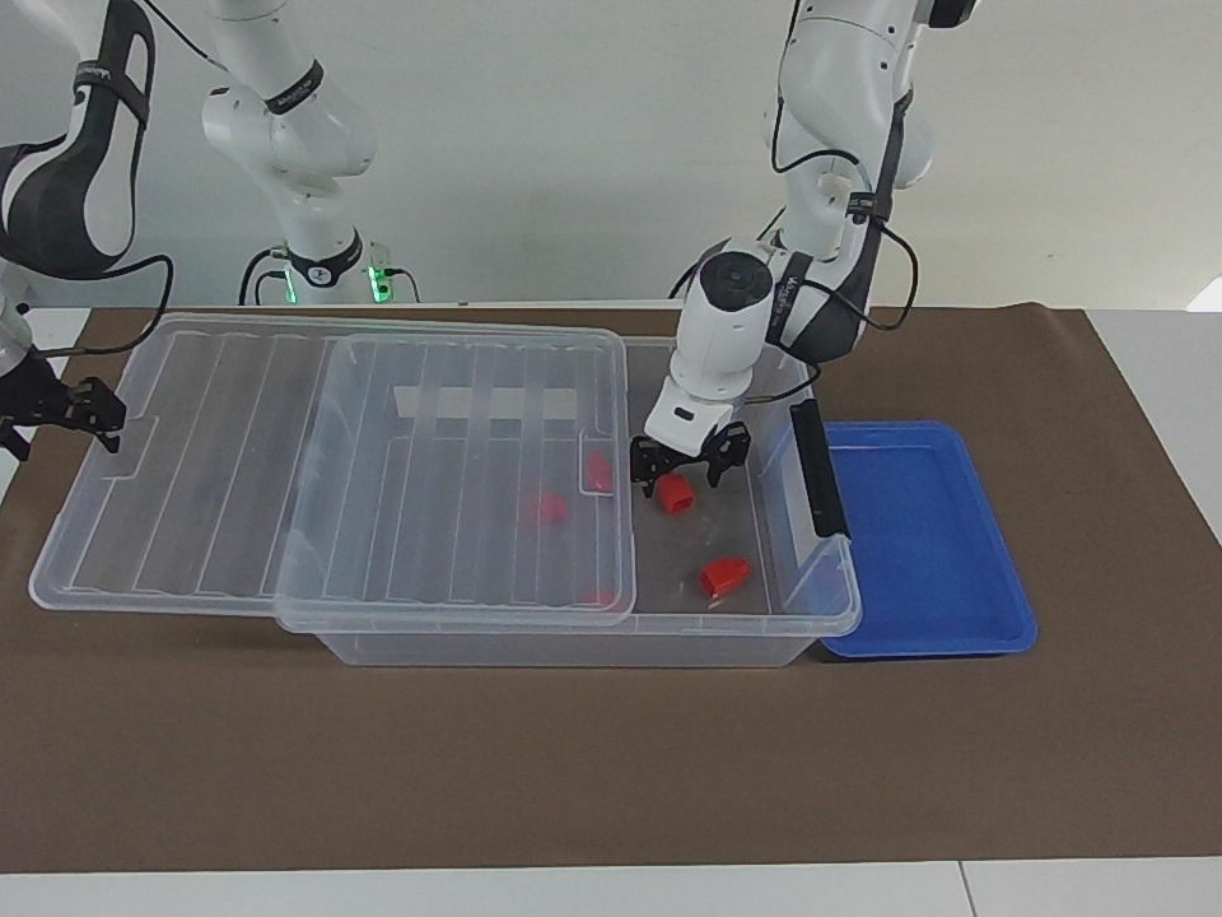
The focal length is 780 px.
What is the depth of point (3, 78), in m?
1.53
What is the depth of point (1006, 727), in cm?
87.4
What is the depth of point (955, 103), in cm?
166.8
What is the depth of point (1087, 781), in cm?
84.4
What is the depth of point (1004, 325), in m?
1.25
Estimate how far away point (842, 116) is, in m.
0.77
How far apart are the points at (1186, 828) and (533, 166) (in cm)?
157.8
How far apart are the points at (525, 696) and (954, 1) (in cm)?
87.3
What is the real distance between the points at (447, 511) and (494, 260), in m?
1.26
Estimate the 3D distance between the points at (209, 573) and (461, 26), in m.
1.20
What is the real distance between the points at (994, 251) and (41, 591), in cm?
212.8
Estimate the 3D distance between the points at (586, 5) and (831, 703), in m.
1.30
